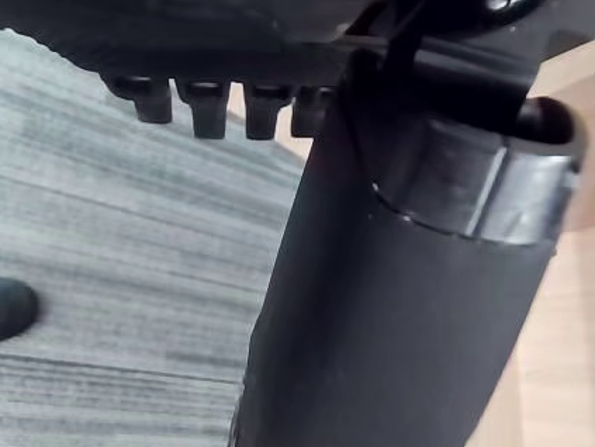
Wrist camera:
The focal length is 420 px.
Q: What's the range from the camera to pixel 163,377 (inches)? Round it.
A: 20 in
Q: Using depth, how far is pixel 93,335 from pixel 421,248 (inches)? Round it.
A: 20 in
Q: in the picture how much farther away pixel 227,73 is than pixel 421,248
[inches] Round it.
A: 2 in
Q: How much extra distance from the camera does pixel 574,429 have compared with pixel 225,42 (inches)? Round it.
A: 23 in
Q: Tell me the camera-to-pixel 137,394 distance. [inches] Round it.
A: 19 in
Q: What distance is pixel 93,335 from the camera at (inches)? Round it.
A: 18 in
